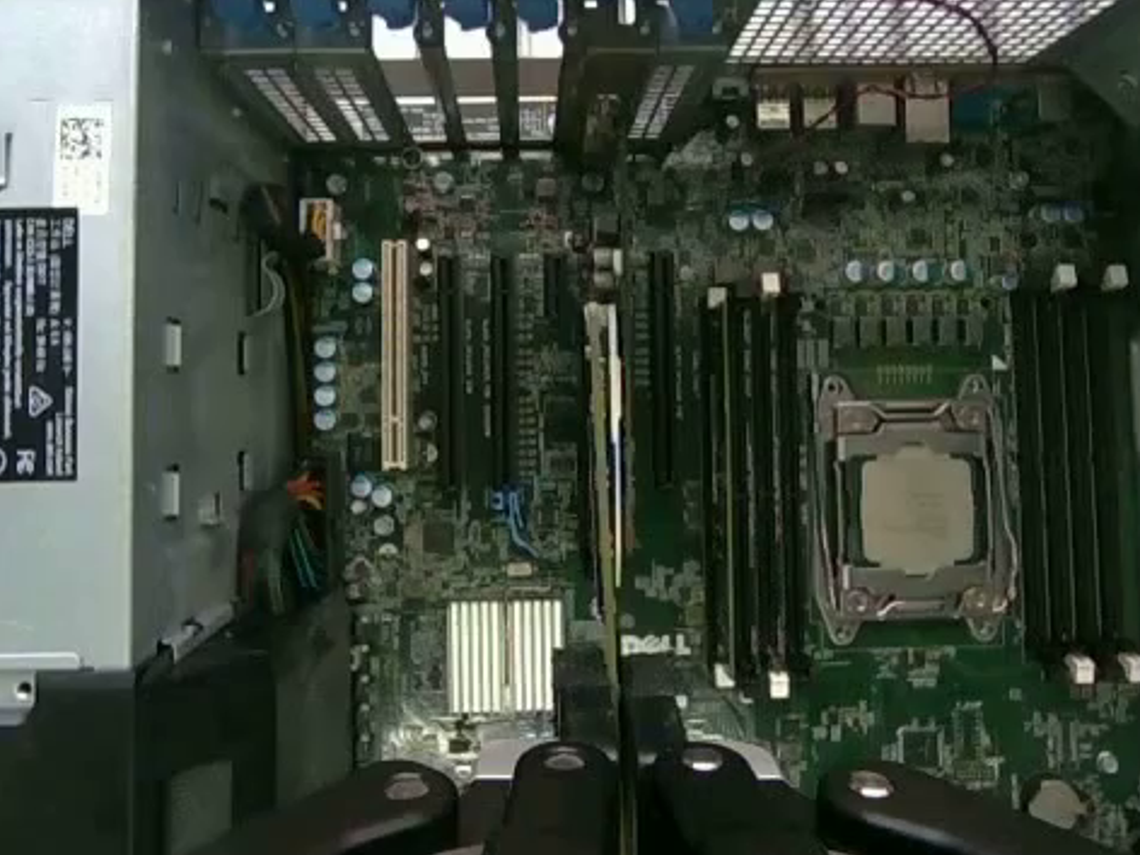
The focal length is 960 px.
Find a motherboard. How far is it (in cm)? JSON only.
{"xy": [742, 411], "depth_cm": 37.1}
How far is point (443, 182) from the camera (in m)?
0.375
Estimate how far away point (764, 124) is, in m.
0.365
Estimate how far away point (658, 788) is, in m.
0.110
